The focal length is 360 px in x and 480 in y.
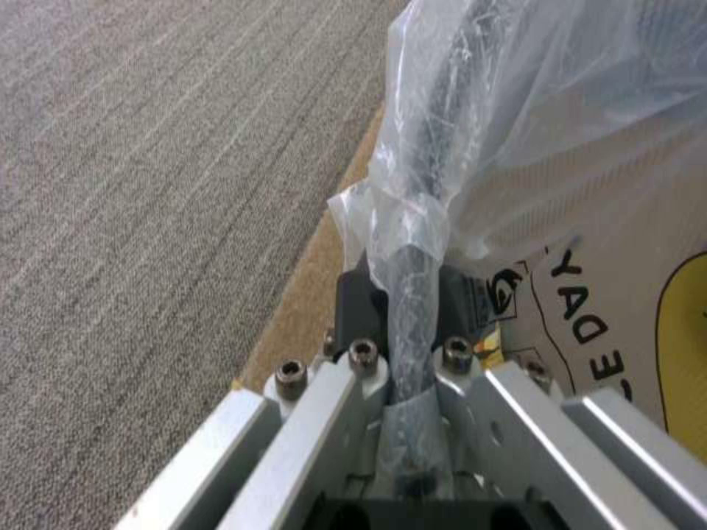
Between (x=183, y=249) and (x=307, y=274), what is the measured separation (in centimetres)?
15.6

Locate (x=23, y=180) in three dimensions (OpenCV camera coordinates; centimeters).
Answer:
(-43.3, -8.6, 46.9)

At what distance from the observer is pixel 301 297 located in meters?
0.42

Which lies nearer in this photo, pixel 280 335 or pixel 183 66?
pixel 280 335

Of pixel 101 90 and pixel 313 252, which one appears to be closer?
pixel 313 252

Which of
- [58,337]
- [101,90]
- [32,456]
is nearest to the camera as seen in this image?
[32,456]

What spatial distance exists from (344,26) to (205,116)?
315 mm

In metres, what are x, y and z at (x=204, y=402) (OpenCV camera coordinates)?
(-0.150, 0.102, 0.362)

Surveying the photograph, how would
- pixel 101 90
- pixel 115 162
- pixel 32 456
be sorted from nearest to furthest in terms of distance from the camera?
pixel 32 456 < pixel 115 162 < pixel 101 90

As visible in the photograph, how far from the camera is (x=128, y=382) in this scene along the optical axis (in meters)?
0.36

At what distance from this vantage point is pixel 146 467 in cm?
33.2

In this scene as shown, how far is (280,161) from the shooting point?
518 millimetres

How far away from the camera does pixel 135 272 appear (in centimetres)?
42.1

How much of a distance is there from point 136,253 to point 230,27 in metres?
0.40

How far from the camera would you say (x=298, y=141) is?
53.8cm

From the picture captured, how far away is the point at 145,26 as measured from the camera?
650mm

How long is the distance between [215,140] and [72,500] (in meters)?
0.37

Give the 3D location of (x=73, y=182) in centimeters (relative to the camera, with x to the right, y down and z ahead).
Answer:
(-37.1, -8.5, 47.3)

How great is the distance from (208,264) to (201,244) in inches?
1.07

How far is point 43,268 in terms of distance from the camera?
0.41 meters

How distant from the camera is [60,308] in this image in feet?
1.29

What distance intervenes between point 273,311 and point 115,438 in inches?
6.92

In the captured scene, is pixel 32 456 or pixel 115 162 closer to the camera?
pixel 32 456
